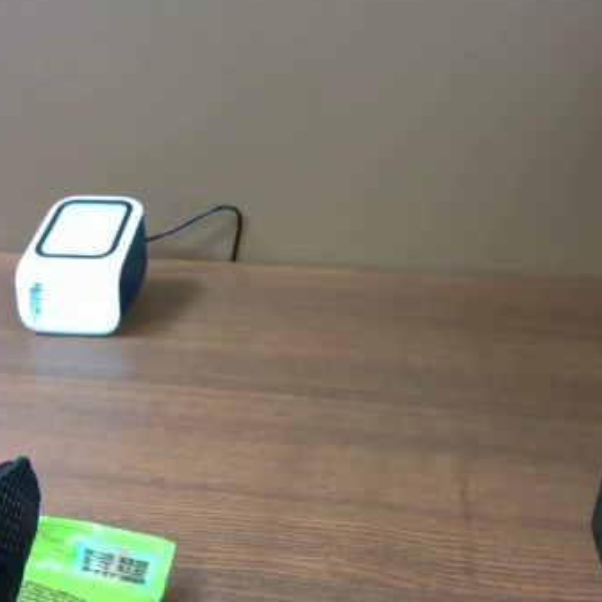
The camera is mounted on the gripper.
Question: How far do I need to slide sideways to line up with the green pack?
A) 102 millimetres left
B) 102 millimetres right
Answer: A

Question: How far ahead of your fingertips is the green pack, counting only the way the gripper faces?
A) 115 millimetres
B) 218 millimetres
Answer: A

